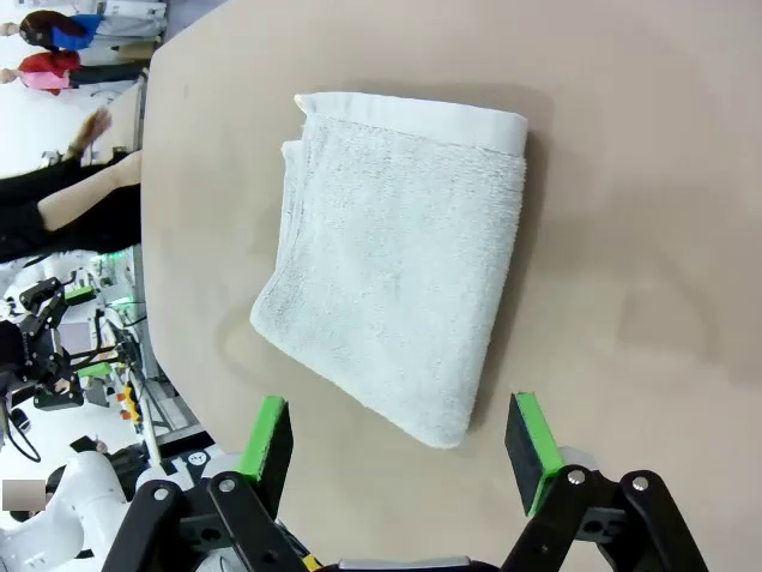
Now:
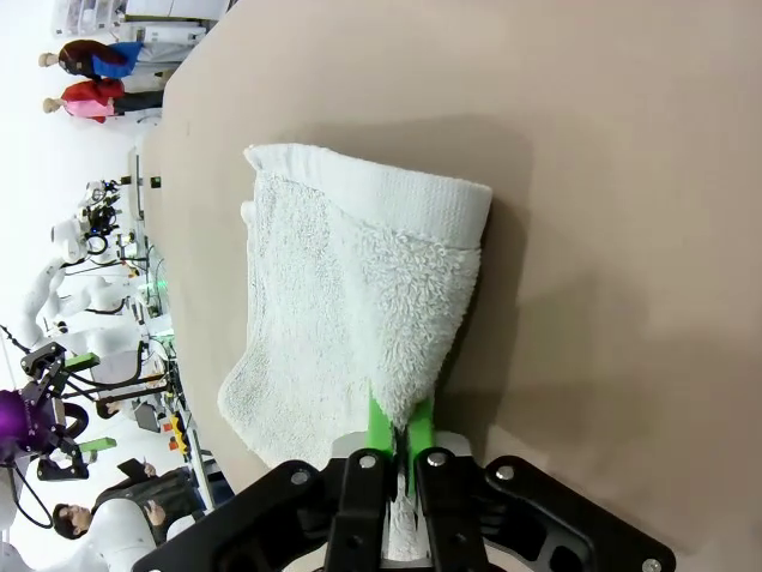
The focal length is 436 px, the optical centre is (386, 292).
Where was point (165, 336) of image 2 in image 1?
[122, 304]
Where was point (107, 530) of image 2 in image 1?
[78, 482]
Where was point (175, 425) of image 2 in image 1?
[128, 394]
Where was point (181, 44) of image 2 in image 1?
[140, 19]
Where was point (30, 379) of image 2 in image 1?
[28, 313]
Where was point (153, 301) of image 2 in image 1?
[106, 273]
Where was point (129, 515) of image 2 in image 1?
[100, 466]
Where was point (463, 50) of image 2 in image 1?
[451, 42]
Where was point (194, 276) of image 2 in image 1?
[182, 223]
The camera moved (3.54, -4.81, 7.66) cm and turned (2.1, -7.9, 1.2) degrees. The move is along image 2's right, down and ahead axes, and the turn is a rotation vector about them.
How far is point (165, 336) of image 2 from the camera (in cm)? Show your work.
Same point in image 1: (122, 304)
Lens distortion: too large to triangulate
Estimated depth ≈ 161.9 cm
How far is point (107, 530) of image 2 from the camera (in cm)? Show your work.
Same point in image 1: (78, 482)
Lens distortion: too large to triangulate
Estimated depth ≈ 60.7 cm
